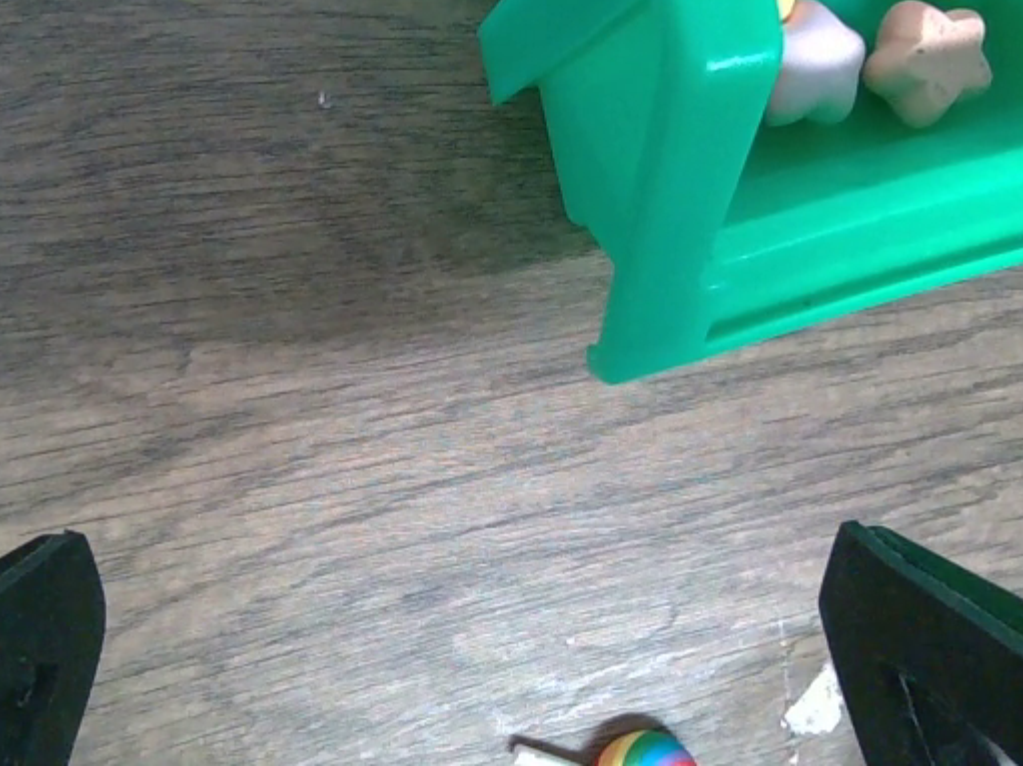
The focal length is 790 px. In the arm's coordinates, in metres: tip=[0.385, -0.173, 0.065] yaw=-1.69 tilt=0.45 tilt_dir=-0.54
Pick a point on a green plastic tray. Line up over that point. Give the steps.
Green plastic tray: pixel (741, 235)
Going straight down, the gripper lands at: (407, 467)
Offset right in the image ≈ 0.043 m
Offset up in the image ≈ 0.042 m
Image right, in the arm's axes = (cos(yaw), sin(yaw)) = (cos(-1.69), sin(-1.69)) = (-0.119, -0.993)
Image up, in the arm's axes = (-sin(yaw), cos(yaw)) = (0.993, -0.119)
Move = offset right · image right + offset up · image up = 0.043 · (-0.119, -0.993) + 0.042 · (0.993, -0.119) = (0.037, -0.048) m
Goal = tip + move = (0.385, -0.173) + (0.037, -0.048) = (0.422, -0.221) m
Length of the move = √(0.037² + (-0.048)²) = 0.061 m
Lined up before moving (within 0.02 m)? 0.061 ≥ 0.02, so no
